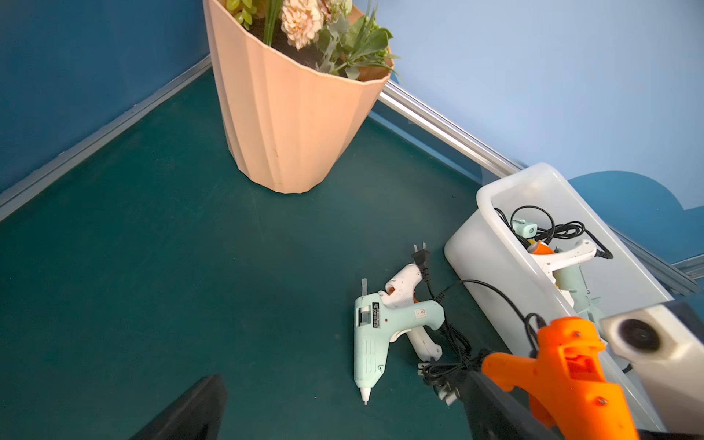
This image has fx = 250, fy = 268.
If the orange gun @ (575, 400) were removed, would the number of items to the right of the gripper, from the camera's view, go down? Yes
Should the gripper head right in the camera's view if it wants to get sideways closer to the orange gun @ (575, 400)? Yes
